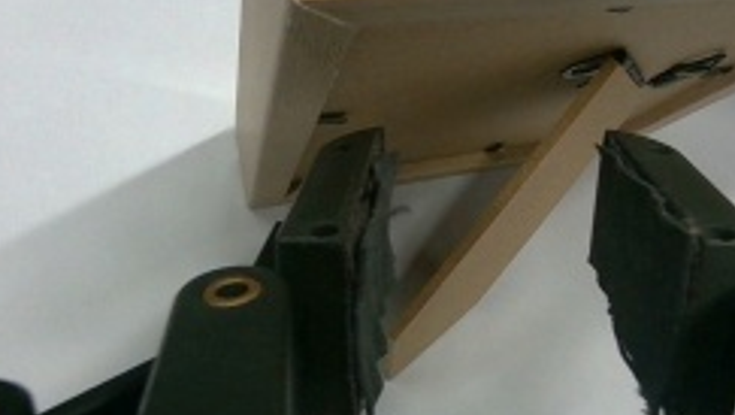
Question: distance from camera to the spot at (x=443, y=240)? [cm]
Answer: 18.3 centimetres.

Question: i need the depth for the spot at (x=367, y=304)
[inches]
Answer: 3.3 inches.

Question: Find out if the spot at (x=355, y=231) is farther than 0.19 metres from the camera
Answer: No.

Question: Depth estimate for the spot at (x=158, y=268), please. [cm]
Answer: 17.1 centimetres.

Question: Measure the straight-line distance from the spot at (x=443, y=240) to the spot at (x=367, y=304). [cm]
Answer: 10.2 centimetres.

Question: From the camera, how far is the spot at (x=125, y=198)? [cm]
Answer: 18.1 centimetres.

